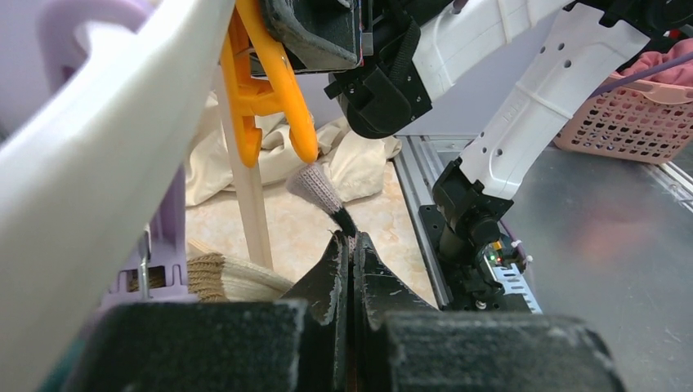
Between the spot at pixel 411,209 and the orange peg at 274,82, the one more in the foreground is the orange peg at 274,82.
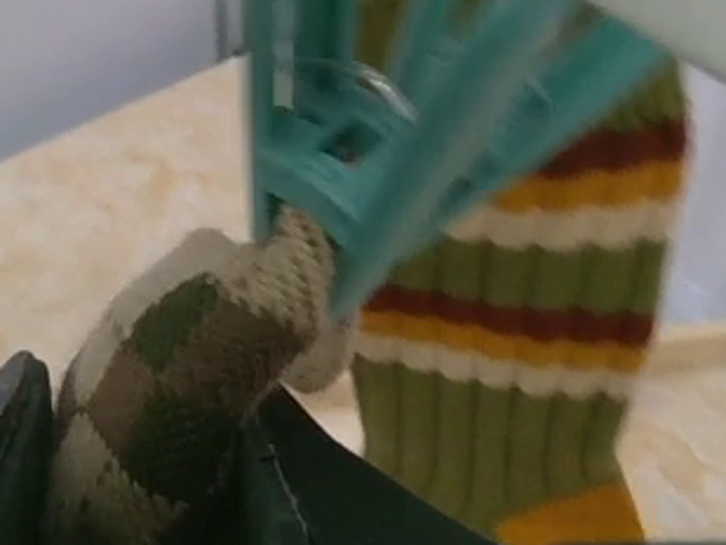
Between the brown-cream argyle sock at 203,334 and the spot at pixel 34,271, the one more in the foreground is the brown-cream argyle sock at 203,334.
